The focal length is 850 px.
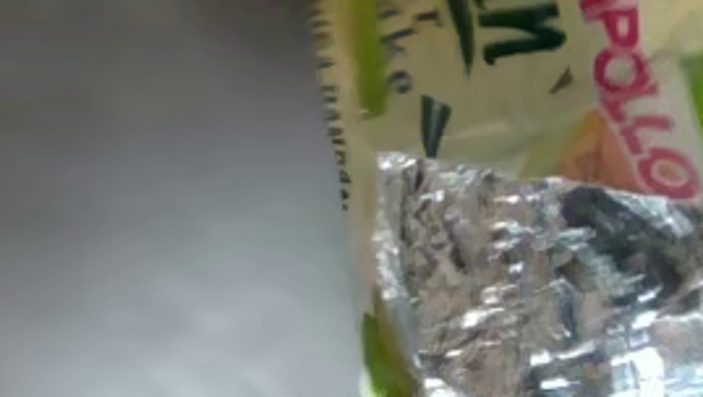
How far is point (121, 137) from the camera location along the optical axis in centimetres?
15.0

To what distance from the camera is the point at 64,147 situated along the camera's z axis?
5.92 inches

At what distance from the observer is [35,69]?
14.5 cm

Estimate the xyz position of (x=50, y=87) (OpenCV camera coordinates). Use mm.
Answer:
(-50, -19, 147)

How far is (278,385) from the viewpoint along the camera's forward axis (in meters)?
0.169

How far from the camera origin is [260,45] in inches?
5.75

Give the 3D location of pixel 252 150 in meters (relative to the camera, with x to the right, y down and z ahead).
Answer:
(-0.017, -0.009, 0.152)

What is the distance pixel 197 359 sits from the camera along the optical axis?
0.545ft

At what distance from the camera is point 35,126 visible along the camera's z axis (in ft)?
0.488

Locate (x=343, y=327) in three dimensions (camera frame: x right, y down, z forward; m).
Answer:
(-0.001, 0.025, 0.166)

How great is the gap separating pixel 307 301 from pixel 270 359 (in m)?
0.014

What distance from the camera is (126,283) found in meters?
0.160

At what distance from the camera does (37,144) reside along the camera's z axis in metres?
0.150
